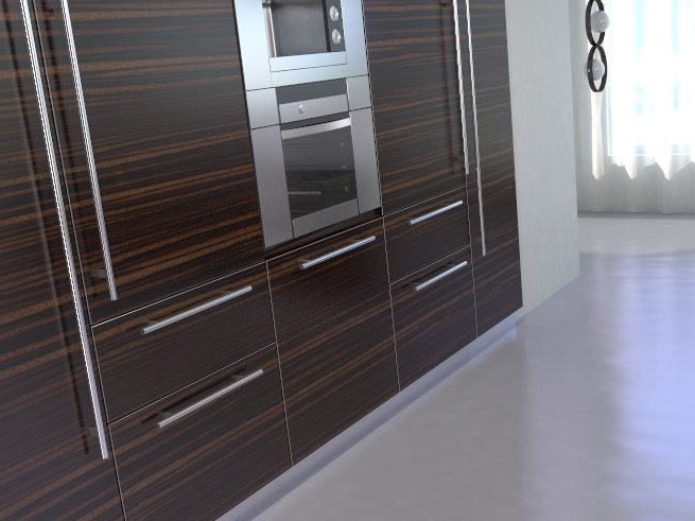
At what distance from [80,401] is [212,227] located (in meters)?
0.73

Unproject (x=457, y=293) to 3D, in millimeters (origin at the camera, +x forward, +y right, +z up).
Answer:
(4613, 545, -162)

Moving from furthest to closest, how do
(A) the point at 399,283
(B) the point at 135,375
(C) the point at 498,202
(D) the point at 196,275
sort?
1. (C) the point at 498,202
2. (A) the point at 399,283
3. (D) the point at 196,275
4. (B) the point at 135,375

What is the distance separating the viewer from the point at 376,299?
13.1 ft

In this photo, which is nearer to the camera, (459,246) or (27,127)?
(27,127)

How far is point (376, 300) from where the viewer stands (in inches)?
157

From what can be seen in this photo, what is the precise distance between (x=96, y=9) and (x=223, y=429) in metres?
1.40

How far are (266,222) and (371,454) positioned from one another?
109 cm

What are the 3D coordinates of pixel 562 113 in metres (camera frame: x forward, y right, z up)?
(5.86, 1.35, 0.93)

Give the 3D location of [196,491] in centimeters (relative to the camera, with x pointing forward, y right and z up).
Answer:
(311, -49, -76)

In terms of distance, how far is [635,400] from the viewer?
404 cm

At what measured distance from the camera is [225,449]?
10.6 feet

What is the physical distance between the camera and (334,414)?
376 centimetres

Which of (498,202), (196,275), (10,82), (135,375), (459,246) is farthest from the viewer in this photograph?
(498,202)

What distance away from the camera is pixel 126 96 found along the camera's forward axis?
2806 mm

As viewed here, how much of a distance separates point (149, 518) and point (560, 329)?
287 cm

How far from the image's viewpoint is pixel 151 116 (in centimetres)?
289

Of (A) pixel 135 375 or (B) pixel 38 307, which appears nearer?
(B) pixel 38 307

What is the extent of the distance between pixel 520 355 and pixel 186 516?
7.35ft

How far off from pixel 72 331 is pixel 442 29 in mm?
2456

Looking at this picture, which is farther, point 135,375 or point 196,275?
point 196,275

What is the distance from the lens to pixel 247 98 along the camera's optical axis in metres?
3.25

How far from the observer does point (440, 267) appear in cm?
446
